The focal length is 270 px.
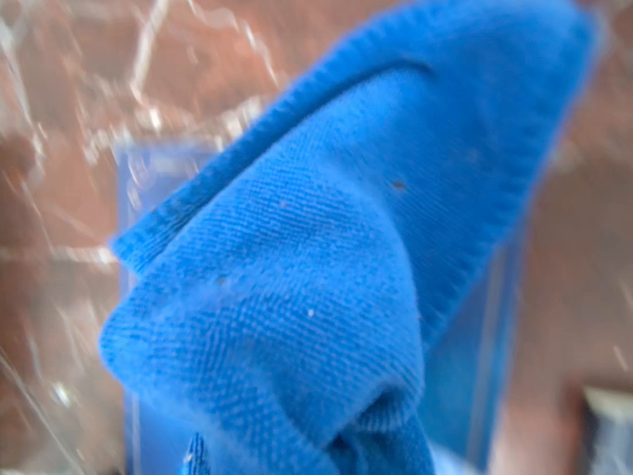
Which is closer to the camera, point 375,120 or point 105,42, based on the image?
point 375,120

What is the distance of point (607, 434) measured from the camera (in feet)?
0.278

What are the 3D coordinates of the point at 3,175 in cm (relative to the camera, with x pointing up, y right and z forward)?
(3.0, -16.2, 12.8)

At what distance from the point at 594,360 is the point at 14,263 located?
0.251m

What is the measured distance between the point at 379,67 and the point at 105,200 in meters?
0.125

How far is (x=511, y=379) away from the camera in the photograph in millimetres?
90

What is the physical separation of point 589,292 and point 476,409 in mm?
48

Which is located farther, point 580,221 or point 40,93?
point 40,93

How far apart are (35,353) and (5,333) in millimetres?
24

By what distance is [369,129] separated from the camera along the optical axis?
80mm

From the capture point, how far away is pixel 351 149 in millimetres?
80

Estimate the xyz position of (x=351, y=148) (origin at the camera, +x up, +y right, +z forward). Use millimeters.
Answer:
(25, 10, 80)

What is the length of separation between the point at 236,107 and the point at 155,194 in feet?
0.162

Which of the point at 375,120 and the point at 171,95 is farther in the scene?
the point at 171,95

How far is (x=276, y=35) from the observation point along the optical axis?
3.70 inches

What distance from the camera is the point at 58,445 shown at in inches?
5.48

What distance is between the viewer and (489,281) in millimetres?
88

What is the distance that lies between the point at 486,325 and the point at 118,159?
6.13 inches

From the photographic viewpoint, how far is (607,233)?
82 millimetres

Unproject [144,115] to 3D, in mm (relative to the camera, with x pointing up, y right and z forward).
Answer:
(48, -72, 108)

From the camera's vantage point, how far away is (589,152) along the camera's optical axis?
0.081 m
